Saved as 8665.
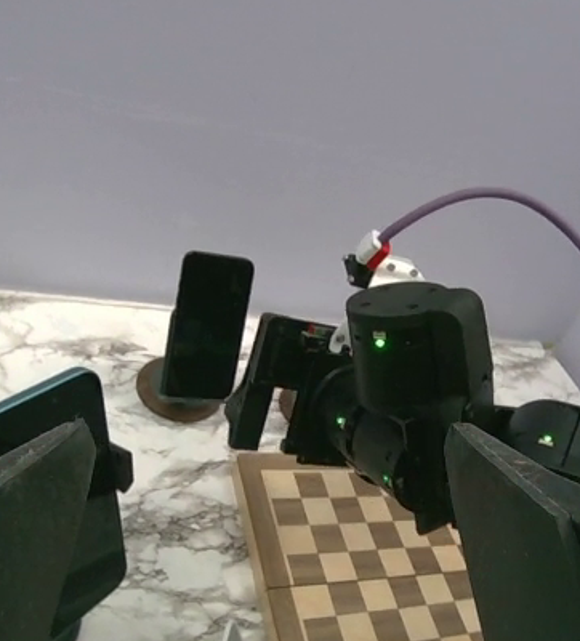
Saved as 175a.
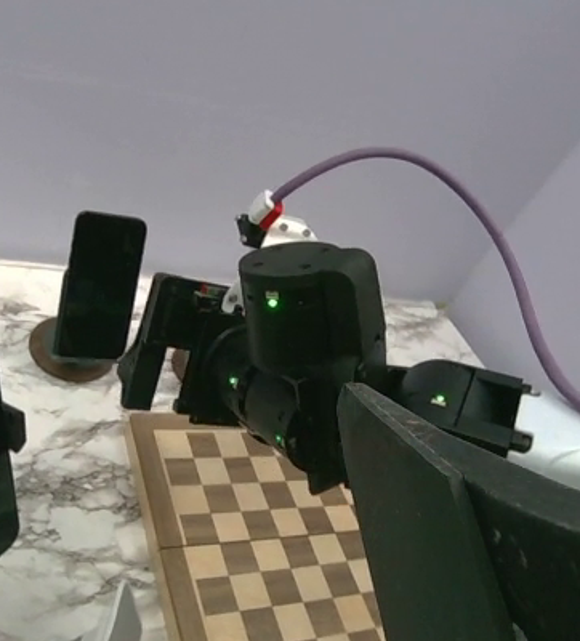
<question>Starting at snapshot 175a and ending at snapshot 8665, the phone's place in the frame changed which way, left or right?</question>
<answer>right</answer>
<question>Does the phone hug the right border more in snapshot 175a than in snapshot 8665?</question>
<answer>no</answer>
